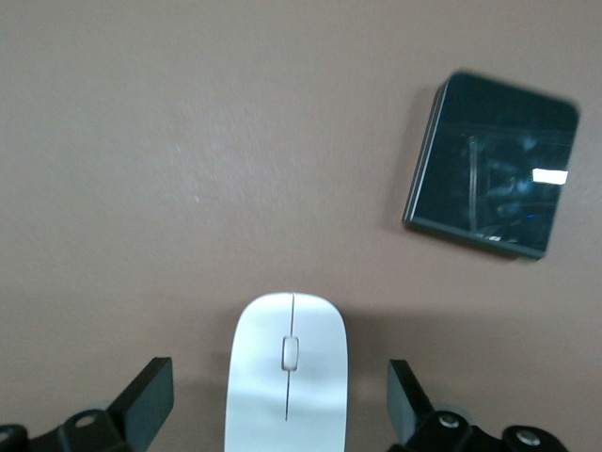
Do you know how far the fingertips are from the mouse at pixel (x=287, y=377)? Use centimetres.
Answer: 0.7 centimetres
